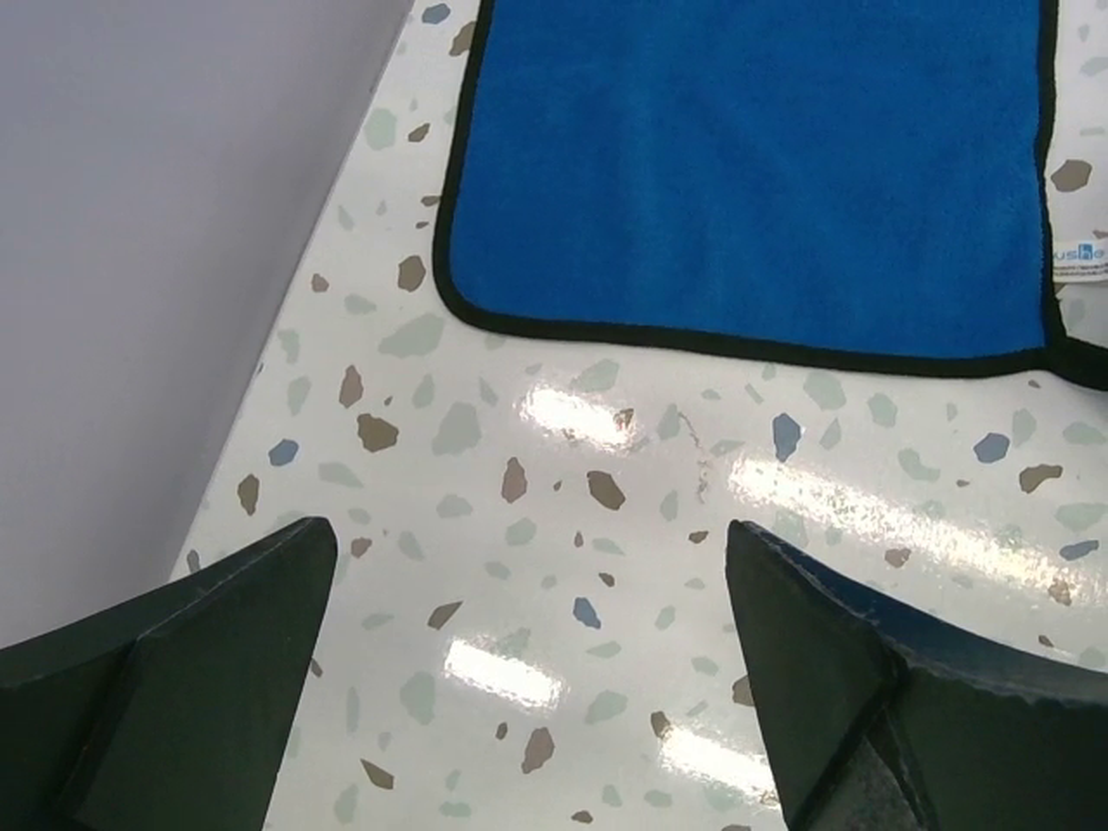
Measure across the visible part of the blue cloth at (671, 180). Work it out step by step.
Actual size: about 27.3 cm
Endpoints: (461, 180), (1039, 180)
Size in pixels = 1039 - 461 = 578 px
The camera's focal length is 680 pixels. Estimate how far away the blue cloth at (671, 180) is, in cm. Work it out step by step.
Depth = focal length * actual size / size in pixels = 680 * 27.3 / 578 = 32.1 cm
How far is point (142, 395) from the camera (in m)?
0.308
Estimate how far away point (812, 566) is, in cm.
11.3
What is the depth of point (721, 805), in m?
0.284
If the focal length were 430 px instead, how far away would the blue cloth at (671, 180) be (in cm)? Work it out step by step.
Depth = focal length * actual size / size in pixels = 430 * 27.3 / 578 = 20.3 cm
